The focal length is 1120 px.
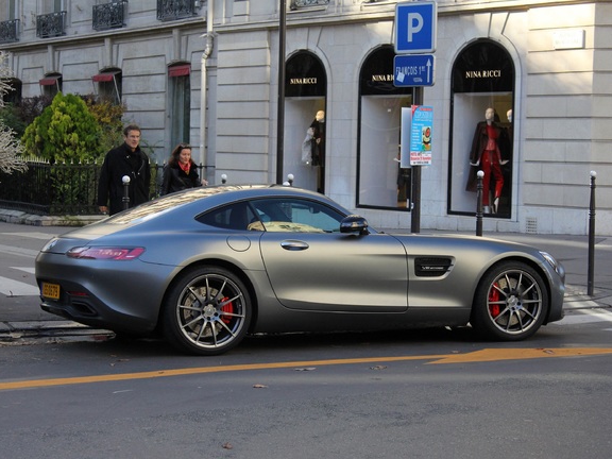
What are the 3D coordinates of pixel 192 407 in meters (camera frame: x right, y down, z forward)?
(-0.65, 1.03, 6.46)

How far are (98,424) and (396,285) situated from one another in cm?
344

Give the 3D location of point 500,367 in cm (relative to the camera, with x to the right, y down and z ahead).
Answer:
(138, 98, 793)

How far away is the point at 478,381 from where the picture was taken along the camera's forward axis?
24.1 feet

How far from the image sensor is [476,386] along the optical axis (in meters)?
7.19

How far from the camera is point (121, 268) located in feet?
26.5

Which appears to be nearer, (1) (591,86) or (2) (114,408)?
(2) (114,408)

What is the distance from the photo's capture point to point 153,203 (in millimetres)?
9087

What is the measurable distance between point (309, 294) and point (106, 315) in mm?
1564

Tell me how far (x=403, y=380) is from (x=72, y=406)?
218 cm

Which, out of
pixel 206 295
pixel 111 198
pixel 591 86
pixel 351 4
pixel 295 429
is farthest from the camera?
pixel 351 4

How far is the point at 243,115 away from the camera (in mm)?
26508

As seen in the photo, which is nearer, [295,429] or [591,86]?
[295,429]

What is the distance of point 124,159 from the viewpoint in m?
12.6

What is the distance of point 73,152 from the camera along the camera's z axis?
24.1 m

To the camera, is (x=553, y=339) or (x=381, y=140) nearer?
(x=553, y=339)

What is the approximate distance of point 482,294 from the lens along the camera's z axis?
29.9ft

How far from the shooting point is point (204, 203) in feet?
28.4

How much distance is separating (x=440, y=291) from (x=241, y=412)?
121 inches

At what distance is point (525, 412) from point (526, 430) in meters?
0.42

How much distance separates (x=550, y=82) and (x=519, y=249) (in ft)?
38.3

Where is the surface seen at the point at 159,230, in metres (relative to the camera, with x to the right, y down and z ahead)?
(-1.09, 0.00, 8.36)

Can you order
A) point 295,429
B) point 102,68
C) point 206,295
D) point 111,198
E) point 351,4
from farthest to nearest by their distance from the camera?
1. point 102,68
2. point 351,4
3. point 111,198
4. point 206,295
5. point 295,429
